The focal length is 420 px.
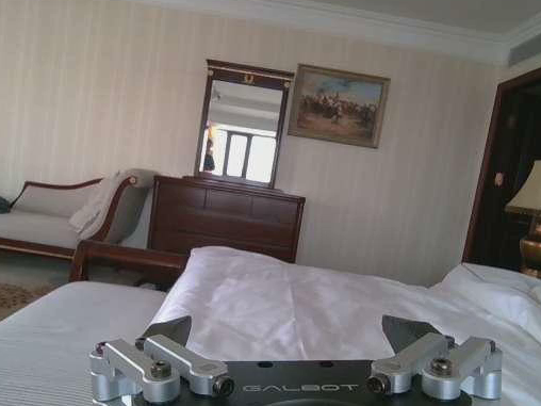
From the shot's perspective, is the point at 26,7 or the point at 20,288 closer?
the point at 20,288

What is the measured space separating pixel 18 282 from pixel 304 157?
237.4cm

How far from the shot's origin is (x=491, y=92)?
145.86 inches

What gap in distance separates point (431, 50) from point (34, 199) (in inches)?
140.98

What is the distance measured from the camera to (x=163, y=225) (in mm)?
3146

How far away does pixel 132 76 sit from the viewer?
3.55m

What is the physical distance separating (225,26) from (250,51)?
11.59 inches

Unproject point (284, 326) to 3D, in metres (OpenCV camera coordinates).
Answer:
(0.032, 0.275, 0.916)

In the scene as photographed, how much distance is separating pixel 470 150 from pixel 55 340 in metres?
3.62

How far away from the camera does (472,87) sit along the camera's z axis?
369.7 cm

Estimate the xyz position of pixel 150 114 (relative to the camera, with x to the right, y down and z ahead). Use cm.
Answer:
(-101.1, -74.1, 357.0)

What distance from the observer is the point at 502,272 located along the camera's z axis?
5.341ft

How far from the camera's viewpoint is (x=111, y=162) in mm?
3569

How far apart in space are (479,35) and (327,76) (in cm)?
135.4

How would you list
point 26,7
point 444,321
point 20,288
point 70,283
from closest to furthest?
point 444,321
point 70,283
point 20,288
point 26,7

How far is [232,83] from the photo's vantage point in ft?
11.62

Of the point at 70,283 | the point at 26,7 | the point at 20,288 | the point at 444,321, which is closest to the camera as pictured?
the point at 444,321

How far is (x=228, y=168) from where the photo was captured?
3598 mm

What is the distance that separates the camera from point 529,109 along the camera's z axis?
3.47m

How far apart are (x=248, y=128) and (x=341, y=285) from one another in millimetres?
2377

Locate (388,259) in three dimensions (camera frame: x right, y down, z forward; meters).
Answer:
(1.047, 0.507, 3.727)

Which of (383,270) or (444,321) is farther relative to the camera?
(383,270)
